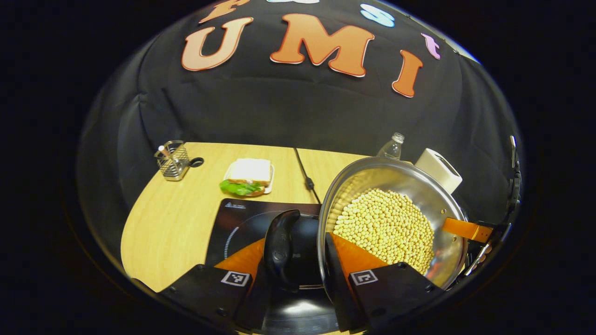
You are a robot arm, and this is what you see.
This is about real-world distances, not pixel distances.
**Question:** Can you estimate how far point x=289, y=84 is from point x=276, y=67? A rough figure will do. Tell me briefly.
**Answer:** About 0.08 metres, straight-line.

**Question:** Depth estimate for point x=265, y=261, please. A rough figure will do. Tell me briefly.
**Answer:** 0.10 metres from the camera.

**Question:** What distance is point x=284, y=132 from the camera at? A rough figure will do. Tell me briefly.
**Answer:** 0.56 metres, roughly.

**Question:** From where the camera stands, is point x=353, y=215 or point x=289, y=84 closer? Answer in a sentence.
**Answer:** It looks like point x=353, y=215 is nearer.

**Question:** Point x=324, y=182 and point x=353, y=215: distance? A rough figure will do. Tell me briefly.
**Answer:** approx 0.29 metres

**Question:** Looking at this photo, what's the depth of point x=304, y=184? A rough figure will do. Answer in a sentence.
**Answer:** I'd say 0.47 metres.

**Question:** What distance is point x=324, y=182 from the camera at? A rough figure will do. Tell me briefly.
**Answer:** Estimated at 0.49 metres.

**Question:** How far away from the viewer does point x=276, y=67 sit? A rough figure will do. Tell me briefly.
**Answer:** Approximately 0.38 metres.

